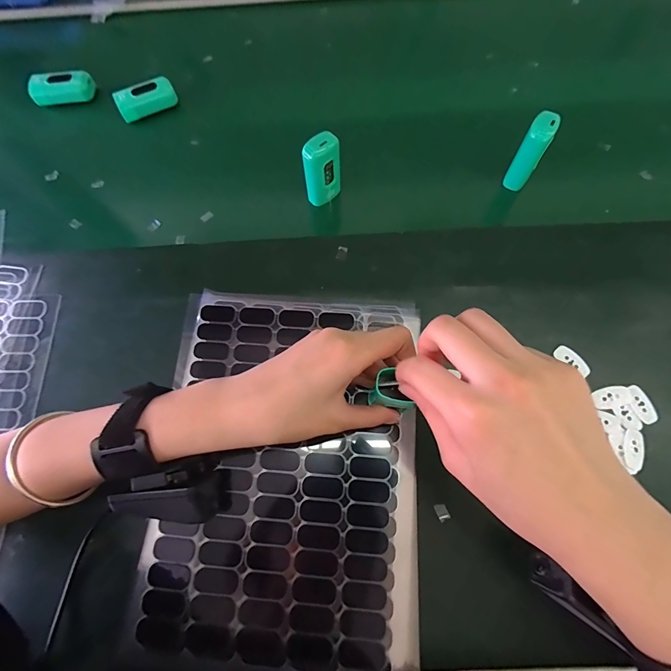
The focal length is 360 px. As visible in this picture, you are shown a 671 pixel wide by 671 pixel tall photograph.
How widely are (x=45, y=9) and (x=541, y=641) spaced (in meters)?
0.88

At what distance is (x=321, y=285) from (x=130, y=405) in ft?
0.60

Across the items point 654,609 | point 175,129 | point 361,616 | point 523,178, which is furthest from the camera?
point 175,129

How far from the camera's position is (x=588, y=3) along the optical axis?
18.39 inches

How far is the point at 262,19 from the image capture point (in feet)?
1.57

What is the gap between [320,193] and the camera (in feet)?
1.18

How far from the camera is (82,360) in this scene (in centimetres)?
31.8

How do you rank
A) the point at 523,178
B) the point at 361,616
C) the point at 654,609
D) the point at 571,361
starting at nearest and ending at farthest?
1. the point at 654,609
2. the point at 361,616
3. the point at 571,361
4. the point at 523,178

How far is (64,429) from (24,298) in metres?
0.17

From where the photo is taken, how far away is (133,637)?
245 mm

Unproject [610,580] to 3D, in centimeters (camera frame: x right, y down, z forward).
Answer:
(12.1, 10.8, 15.7)

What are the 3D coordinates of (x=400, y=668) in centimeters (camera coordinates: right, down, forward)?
(4.3, 22.0, 23.6)

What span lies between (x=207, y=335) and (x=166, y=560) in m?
0.17

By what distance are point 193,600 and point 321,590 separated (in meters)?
0.09

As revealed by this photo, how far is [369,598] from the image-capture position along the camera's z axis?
0.808 ft

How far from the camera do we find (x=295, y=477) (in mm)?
273

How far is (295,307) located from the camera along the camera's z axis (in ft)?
1.04

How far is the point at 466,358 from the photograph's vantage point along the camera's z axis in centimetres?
17.3

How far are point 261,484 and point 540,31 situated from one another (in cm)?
61.4

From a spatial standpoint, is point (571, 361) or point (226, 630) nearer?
point (226, 630)

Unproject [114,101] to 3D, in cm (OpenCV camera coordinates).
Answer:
(-25.3, -26.8, 40.8)

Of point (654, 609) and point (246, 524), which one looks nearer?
point (654, 609)

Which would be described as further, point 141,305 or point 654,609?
point 141,305
